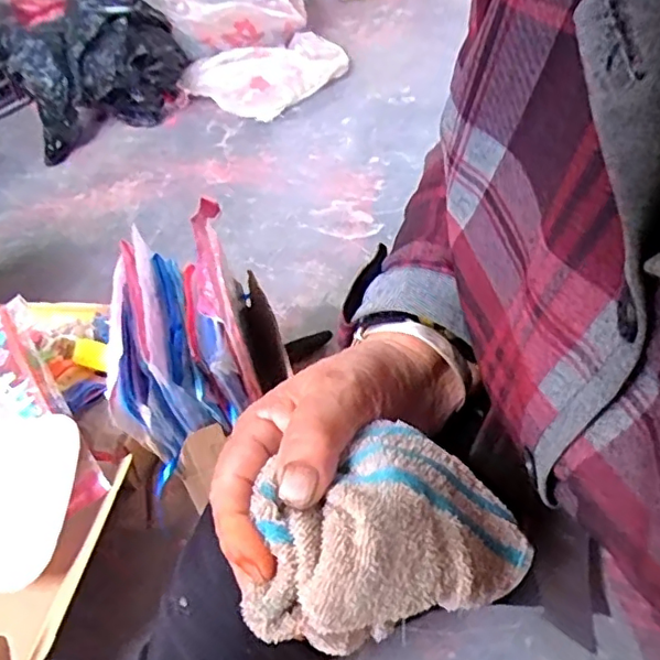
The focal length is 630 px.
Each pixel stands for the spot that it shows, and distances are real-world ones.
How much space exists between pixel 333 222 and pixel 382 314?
38.85 inches

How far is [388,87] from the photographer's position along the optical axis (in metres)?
1.687

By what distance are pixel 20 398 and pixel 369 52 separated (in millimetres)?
1492

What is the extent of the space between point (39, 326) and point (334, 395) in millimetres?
806

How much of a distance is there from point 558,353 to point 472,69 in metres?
0.116

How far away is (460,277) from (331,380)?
0.083 m

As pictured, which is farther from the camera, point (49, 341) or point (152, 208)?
point (152, 208)

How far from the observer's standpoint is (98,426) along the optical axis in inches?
31.65

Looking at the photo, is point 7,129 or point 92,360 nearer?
point 92,360

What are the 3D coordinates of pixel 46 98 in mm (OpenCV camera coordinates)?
(-676, -551, 1509)

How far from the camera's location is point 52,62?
151.6 cm

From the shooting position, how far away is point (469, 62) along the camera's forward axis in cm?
25.0

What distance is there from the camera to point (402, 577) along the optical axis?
7.95 inches

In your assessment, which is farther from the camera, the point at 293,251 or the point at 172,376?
the point at 293,251

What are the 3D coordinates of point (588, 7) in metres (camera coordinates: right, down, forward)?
(0.066, -0.082, 0.164)

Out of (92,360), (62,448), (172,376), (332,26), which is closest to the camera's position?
(172,376)

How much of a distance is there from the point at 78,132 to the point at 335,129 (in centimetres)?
64.8

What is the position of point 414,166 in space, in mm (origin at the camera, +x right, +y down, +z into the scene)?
(189, -362, 1410)

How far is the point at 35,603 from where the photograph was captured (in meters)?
0.609

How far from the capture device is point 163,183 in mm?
1411

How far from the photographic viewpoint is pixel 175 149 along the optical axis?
1524mm

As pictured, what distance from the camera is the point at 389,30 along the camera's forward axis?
1.968 m

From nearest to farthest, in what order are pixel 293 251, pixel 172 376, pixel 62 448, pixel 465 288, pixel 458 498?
1. pixel 458 498
2. pixel 465 288
3. pixel 172 376
4. pixel 62 448
5. pixel 293 251
